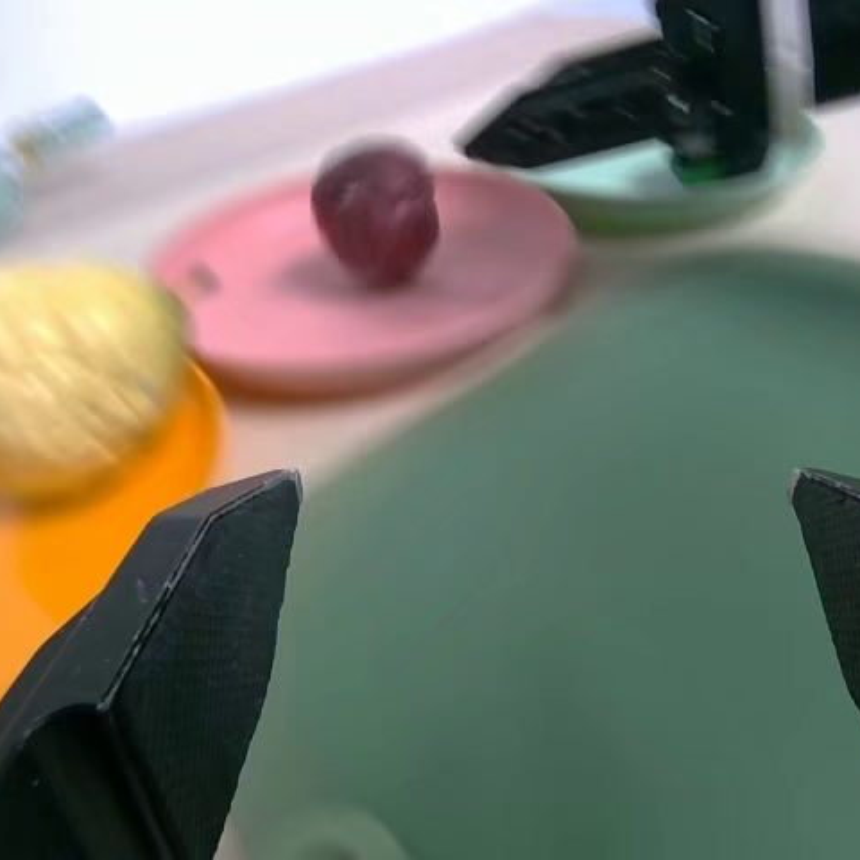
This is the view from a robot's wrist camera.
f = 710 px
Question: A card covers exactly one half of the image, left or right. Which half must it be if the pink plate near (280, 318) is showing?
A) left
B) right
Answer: B

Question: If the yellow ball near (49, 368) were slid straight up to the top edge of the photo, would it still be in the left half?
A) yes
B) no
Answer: A

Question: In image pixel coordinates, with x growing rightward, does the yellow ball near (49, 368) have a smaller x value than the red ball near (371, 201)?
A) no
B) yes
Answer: B

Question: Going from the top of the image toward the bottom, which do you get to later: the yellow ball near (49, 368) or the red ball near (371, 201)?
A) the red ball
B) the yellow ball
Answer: B

